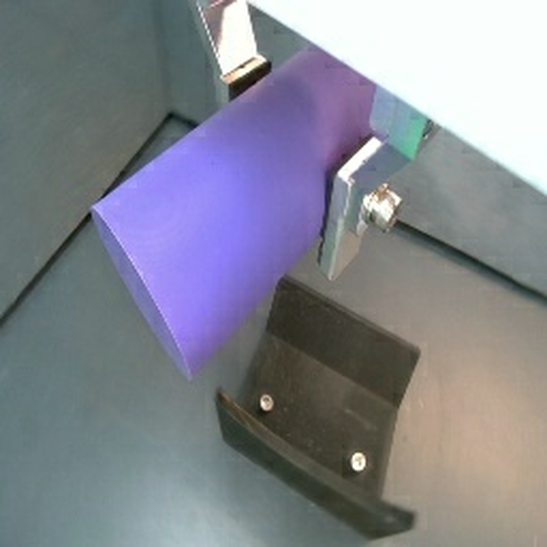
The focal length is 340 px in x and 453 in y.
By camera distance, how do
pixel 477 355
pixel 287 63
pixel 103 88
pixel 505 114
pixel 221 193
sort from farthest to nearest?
pixel 103 88, pixel 477 355, pixel 287 63, pixel 221 193, pixel 505 114

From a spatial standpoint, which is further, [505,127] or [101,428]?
[101,428]

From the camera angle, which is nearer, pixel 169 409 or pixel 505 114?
pixel 505 114

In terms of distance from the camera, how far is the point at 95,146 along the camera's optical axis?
34.4 centimetres

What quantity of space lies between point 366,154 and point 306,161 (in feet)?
0.07

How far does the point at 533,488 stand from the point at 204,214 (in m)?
0.30

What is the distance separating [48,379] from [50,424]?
0.03 m

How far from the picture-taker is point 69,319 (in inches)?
11.64

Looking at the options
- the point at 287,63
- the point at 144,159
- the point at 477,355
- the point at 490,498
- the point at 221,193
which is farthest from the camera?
the point at 144,159

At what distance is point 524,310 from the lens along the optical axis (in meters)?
0.32

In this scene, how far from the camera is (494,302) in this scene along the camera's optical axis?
32.4 cm

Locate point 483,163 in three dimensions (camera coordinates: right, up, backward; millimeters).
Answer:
(212, 83, -324)

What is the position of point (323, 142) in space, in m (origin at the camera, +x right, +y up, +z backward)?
(0.021, 0.037, -0.124)

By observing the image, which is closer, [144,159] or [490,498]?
[490,498]

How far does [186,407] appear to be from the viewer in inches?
10.57

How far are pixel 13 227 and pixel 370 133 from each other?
0.31 metres

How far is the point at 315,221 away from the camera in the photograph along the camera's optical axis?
128 millimetres

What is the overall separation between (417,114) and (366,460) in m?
0.21

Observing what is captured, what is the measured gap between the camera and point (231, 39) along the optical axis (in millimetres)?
140

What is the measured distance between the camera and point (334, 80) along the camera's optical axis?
0.432ft

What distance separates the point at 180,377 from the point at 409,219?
255 millimetres

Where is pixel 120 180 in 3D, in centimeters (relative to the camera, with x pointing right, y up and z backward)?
(-16.1, 7.9, -36.7)

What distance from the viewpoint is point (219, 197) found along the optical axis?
108 millimetres
